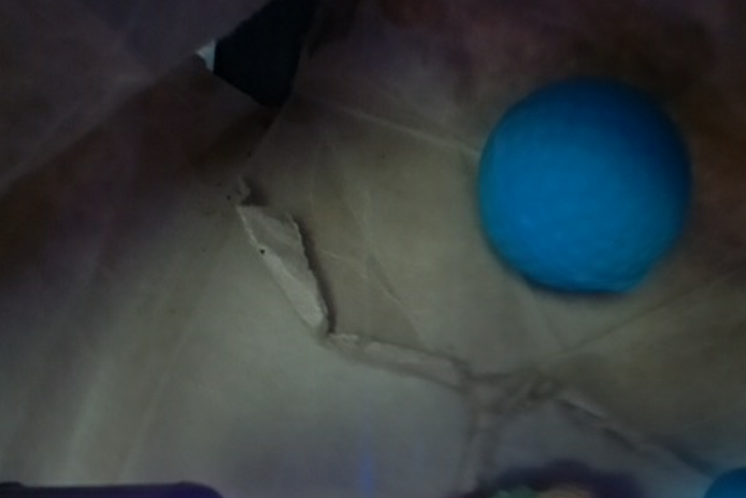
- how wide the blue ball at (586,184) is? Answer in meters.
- 0.039 meters
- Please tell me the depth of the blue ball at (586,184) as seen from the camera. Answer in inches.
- 4.1 inches
